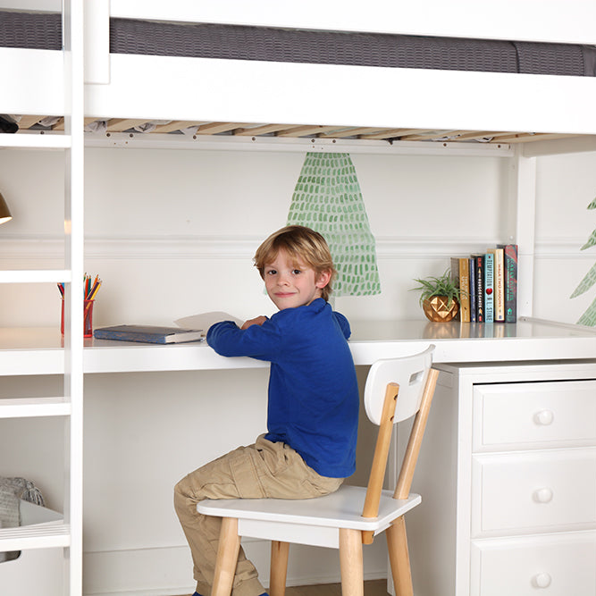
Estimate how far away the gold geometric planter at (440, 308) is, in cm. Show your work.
Opposite edges: (422, 308), (459, 308)
Physical span ≈ 11.6 cm
Span in pixels = 459 - 422 = 37 px
Focal length ≈ 890 px
Distance = focal length * physical span / span in pixels = 890 * 11.6 / 37 = 279.0 cm
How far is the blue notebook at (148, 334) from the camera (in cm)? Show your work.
Opposite edges: (93, 330), (202, 338)
Physical span ≈ 27.7 cm
Span in pixels = sqrt((202 - 93)^2 + (338 - 330)^2) = 109 px
Distance = focal length * physical span / span in pixels = 890 * 27.7 / 109 = 226.2 cm
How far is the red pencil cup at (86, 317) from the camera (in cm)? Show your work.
Opposite edges: (85, 300), (85, 338)
Physical span ≈ 10.1 cm
Span in pixels = 338 - 300 = 38 px
Distance = focal length * physical span / span in pixels = 890 * 10.1 / 38 = 236.6 cm
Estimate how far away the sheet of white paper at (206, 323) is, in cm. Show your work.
Opposite edges: (173, 322), (243, 320)
Physical span ≈ 18.7 cm
Span in pixels = sqrt((243 - 173)^2 + (322 - 320)^2) = 70 px
Distance = focal length * physical span / span in pixels = 890 * 18.7 / 70 = 237.8 cm
